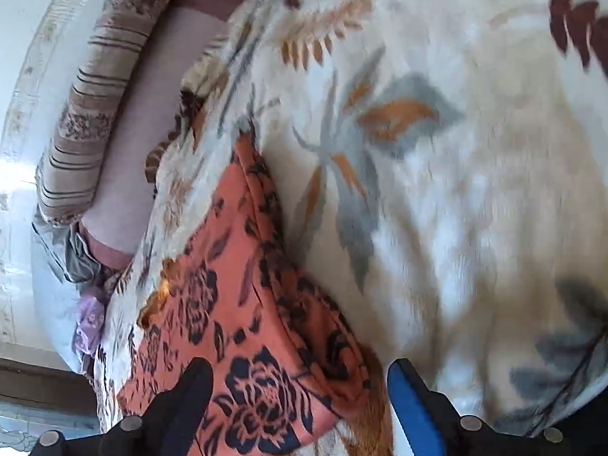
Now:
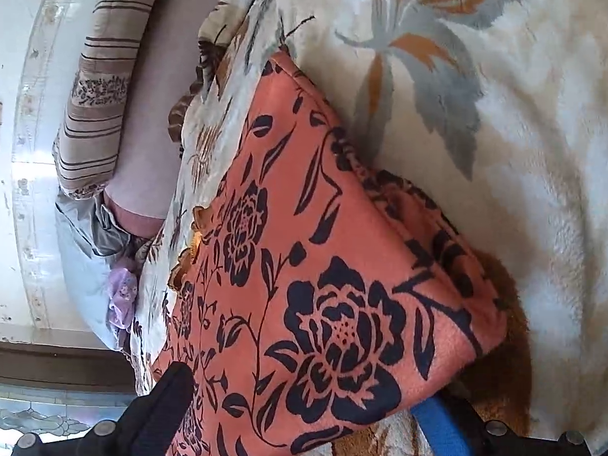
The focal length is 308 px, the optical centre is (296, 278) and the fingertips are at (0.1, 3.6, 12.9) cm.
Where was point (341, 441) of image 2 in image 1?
out of view
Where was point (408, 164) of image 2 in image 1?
[324, 270]
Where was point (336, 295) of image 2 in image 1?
[264, 371]
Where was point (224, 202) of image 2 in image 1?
[189, 264]
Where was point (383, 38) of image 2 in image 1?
[327, 148]
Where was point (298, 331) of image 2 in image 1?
[234, 390]
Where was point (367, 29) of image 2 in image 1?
[317, 133]
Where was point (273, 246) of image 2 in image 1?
[223, 323]
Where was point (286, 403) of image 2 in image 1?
[225, 439]
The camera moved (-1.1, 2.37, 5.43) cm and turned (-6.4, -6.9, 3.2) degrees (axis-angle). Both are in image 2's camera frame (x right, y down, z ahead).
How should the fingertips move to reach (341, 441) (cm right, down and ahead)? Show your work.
In image 1: out of view, so can't triangulate
Estimated depth ~ 14.1 cm
Right of the camera ~ 2.3 cm
Down from the camera ~ 8.4 cm
From the fingertips = (right, down, depth) - fingertips = (2.3, 8.4, 14.1) - (0.1, 3.6, 12.9) = (2.2, 4.8, 1.2) cm
Between the fingers? no
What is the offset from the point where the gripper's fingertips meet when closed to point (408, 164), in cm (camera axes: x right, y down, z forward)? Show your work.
In image 1: (324, 270)
Lens distortion: too large to triangulate
Estimated depth ~ 11.9 cm
Right of the camera ~ 4.8 cm
Down from the camera ~ -4.9 cm
From the fingertips = (right, down, depth) - fingertips = (4.8, -4.9, 11.9) - (0.1, 3.6, 12.9) = (4.7, -8.5, -1.0) cm
Between the fingers? no
